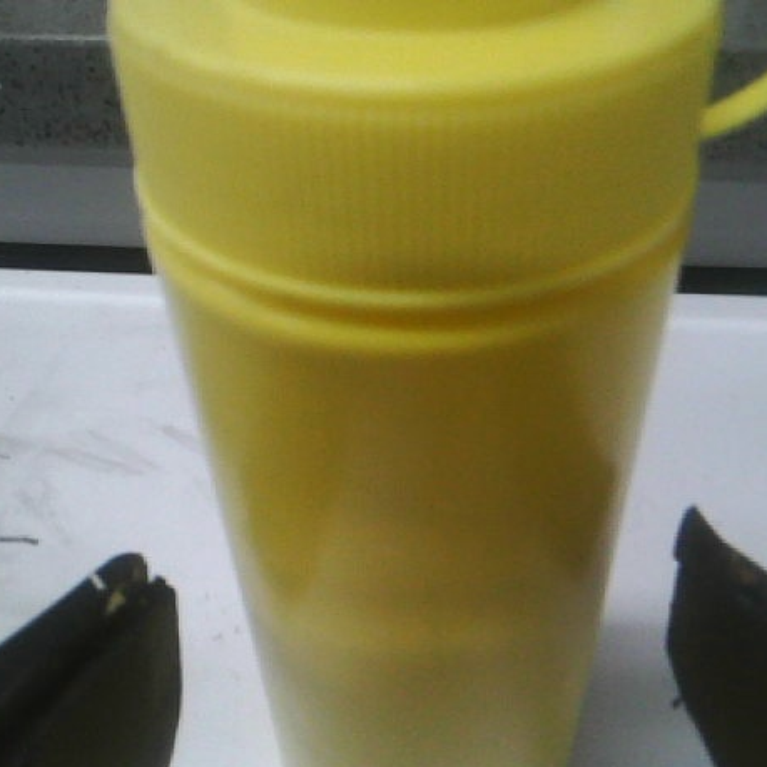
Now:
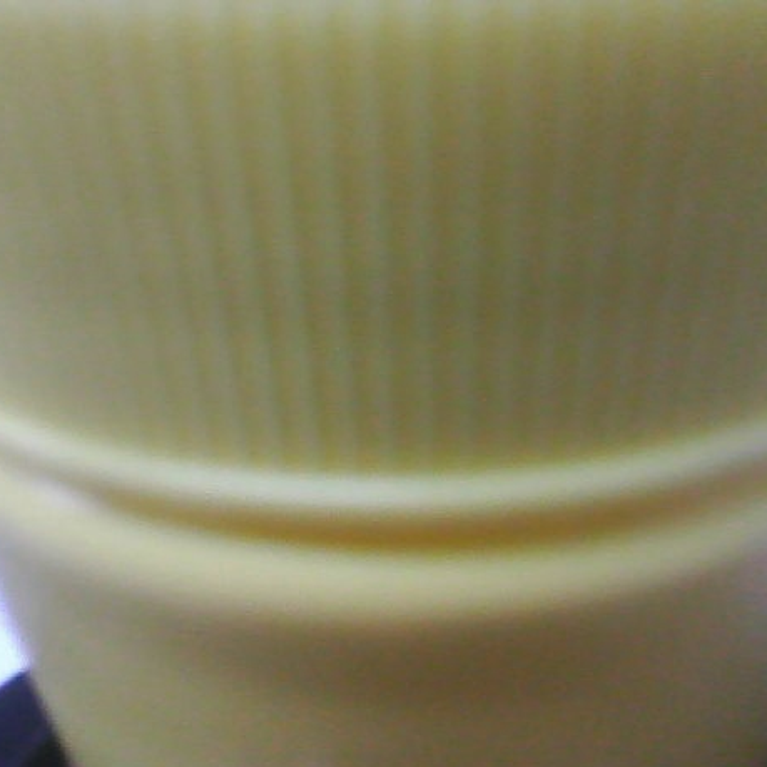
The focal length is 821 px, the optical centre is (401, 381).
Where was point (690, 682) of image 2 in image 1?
on the gripper
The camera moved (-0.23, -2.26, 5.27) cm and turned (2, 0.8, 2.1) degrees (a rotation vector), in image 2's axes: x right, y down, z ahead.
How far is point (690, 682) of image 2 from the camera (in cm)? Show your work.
Match in image 1: it moves with the camera, so can't triangulate
Depth by eye ~ 5.3 cm
